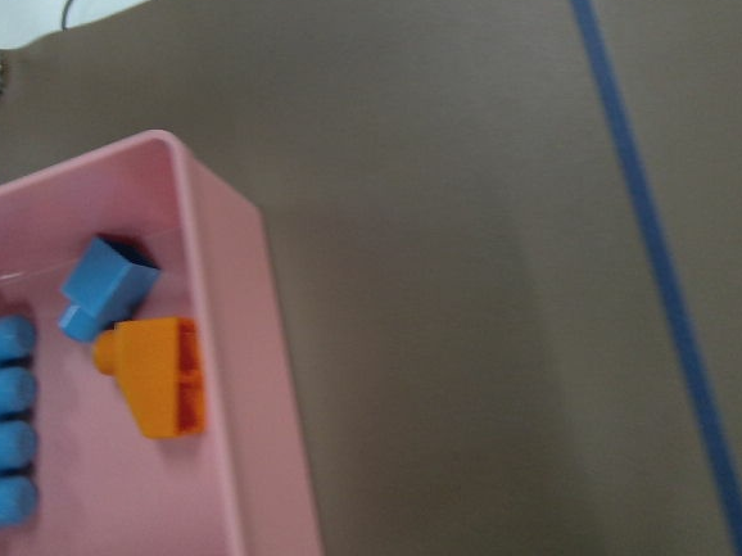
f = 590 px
Q: Quick check: the small blue block @ (x=114, y=276) wider than 70 mm?
A: Yes
B: No
A: B
Q: Can you estimate how long the small blue block @ (x=114, y=276) is?
A: 60 mm
B: 132 mm
C: 289 mm
D: 27 mm
A: A
